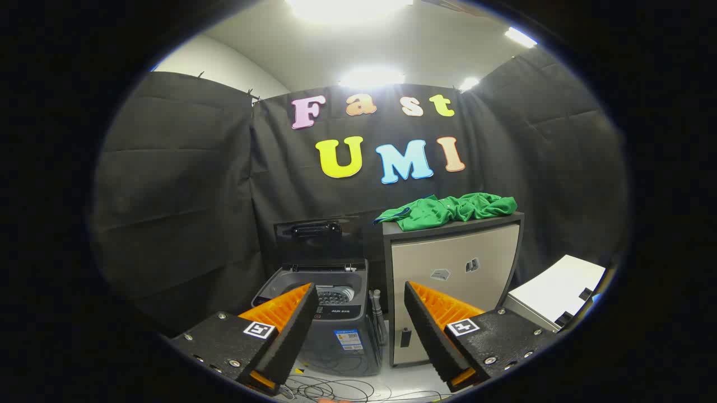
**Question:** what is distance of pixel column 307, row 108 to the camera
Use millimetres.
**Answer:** 1096 millimetres

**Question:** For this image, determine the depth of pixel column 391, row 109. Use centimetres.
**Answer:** 115.3 centimetres

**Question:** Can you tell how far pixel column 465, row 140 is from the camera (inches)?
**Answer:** 44.5 inches

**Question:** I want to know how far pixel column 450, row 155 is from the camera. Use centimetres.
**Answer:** 113.4 centimetres

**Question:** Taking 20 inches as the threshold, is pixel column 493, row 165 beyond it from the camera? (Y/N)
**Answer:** Y

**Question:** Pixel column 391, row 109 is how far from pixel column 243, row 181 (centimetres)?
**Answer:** 115.7 centimetres

